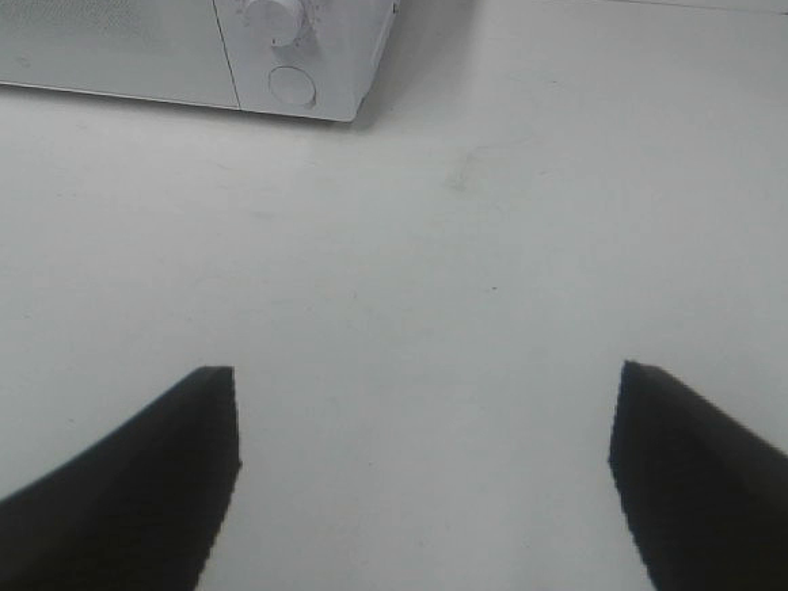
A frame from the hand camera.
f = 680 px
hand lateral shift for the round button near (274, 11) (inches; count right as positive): -4
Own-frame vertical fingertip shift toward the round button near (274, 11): up
